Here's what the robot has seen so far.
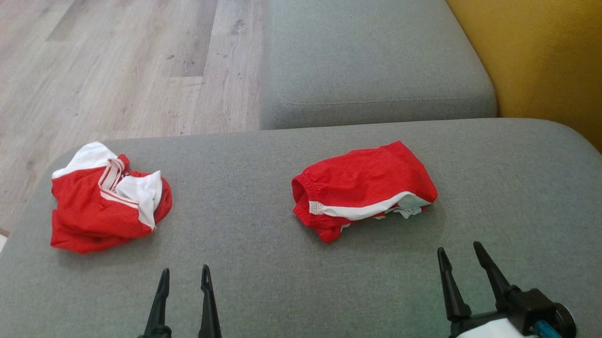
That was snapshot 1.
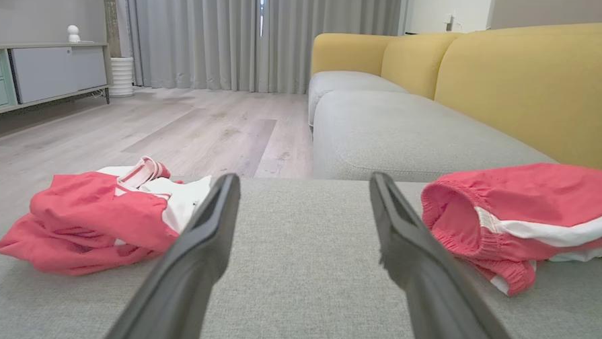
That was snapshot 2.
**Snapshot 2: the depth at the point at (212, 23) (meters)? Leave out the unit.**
3.565

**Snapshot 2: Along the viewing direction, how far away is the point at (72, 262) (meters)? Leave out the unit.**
0.267

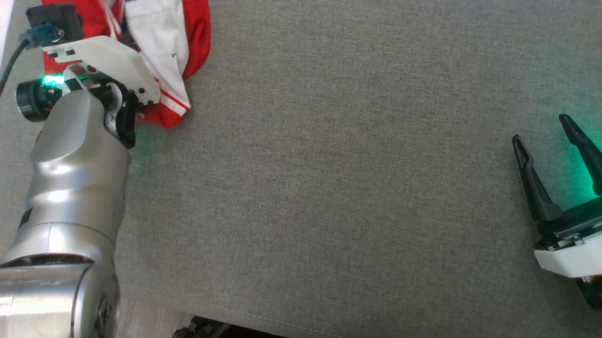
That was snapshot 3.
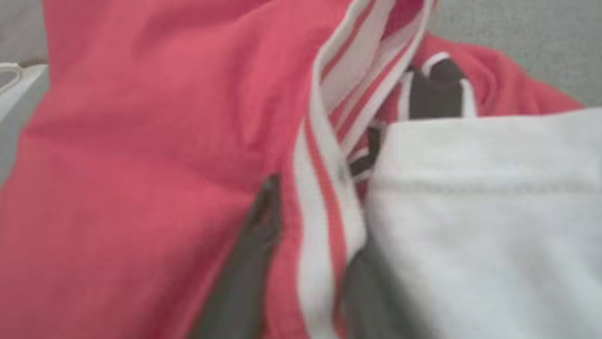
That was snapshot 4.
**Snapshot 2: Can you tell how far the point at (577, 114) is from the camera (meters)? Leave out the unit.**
0.767

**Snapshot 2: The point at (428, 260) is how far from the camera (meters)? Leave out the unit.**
0.070

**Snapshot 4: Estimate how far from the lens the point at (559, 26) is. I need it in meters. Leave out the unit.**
0.153

